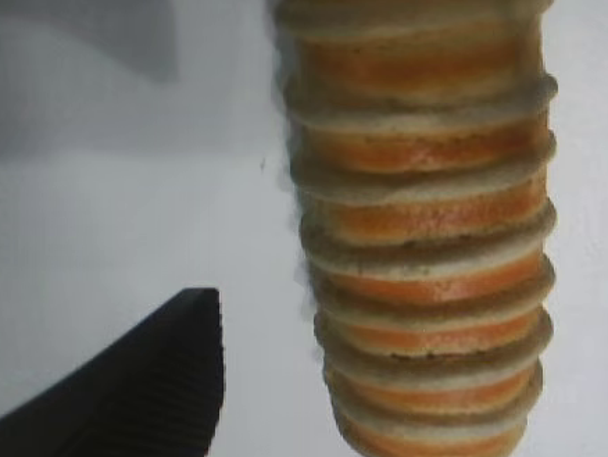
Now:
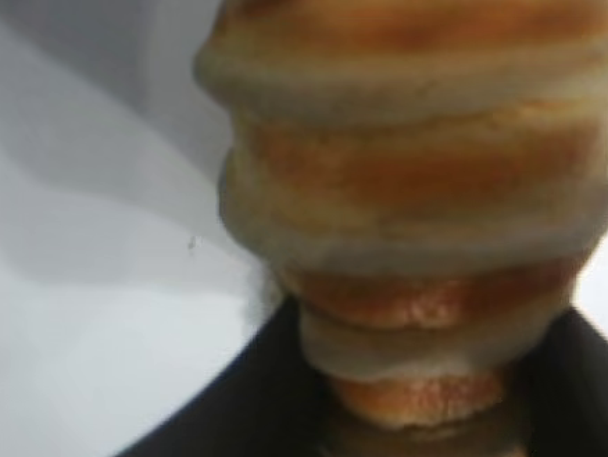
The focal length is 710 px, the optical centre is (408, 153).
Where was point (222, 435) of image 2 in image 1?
on the gripper
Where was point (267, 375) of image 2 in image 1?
on the gripper
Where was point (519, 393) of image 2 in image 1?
on the gripper
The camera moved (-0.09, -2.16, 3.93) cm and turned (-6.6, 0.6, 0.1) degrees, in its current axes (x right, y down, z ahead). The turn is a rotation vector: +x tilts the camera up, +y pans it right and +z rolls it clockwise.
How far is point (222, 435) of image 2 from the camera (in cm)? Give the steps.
Same point in image 1: it moves with the camera, so can't triangulate
Depth: about 7.5 cm
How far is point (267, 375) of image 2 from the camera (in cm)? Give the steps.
Same point in image 1: it moves with the camera, so can't triangulate
Depth: about 8.8 cm
